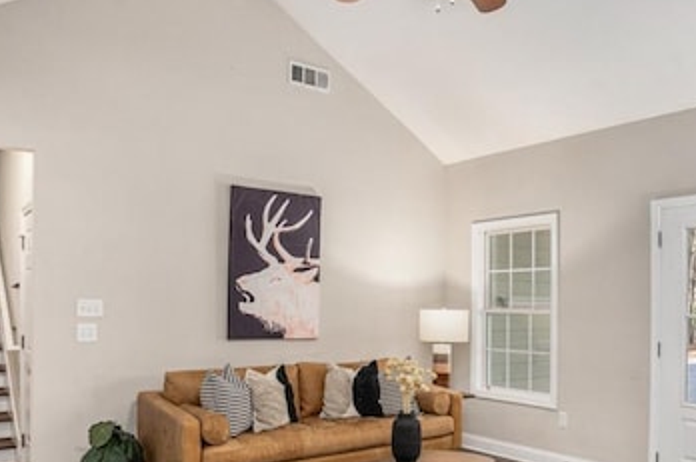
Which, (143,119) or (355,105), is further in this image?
(355,105)

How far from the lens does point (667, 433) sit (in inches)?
176

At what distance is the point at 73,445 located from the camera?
4625mm

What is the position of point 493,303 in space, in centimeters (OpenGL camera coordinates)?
(135, -67, -612)

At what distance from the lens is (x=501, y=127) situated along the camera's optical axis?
5768mm

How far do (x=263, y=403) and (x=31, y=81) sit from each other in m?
2.59

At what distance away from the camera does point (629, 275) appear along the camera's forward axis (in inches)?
192

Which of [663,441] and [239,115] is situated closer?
[663,441]

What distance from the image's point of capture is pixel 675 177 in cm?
464

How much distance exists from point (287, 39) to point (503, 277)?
276 cm

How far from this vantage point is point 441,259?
661 centimetres

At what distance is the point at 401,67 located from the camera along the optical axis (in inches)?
227

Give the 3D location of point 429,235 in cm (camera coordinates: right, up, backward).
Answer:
(80, -5, -653)

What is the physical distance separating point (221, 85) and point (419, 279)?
8.10 ft

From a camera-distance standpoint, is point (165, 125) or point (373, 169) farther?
point (373, 169)

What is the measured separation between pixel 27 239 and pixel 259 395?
2.17m

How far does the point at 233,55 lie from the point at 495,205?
2548mm

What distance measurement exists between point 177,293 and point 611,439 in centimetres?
346

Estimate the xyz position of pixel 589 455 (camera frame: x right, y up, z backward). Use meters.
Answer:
(1.90, -1.76, -5.00)

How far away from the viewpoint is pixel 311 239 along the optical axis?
571 cm

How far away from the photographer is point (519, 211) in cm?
583
